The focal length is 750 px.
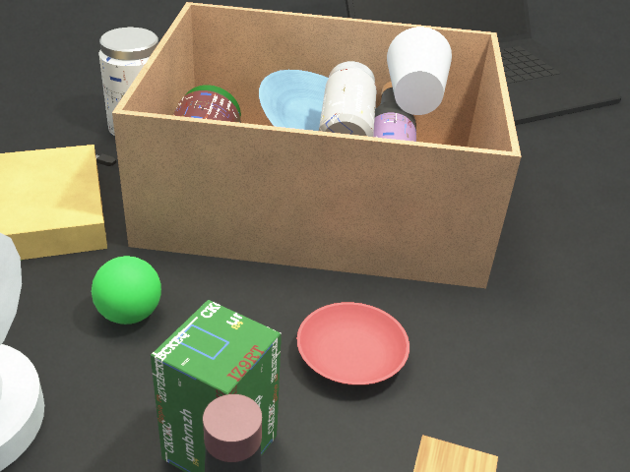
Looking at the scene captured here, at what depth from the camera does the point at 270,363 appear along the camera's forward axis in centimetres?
57.8

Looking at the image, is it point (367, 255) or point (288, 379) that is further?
point (367, 255)

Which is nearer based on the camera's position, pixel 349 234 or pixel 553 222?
pixel 349 234

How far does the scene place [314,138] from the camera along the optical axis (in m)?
0.732

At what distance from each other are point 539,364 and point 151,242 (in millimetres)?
432

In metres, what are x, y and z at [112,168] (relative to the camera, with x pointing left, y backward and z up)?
(0.260, -0.966, 0.087)

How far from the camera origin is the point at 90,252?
83.4 cm

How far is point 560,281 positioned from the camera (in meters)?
0.841

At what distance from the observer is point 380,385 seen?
0.706m

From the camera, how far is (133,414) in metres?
0.664

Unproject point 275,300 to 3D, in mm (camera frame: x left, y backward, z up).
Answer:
(42, -790, -68)

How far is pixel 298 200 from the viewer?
30.68 inches

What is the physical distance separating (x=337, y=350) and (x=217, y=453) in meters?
0.360

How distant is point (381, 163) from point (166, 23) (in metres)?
0.748

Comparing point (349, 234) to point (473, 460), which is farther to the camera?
point (349, 234)

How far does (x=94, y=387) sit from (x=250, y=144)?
10.77 inches

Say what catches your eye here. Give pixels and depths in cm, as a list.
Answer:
- bowl [352,343]: 74.2 cm
- jar [349,100]: 81.6 cm
- ball [126,290]: 70.8 cm
- box [209,373]: 54.0 cm

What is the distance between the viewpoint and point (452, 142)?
105.0 cm
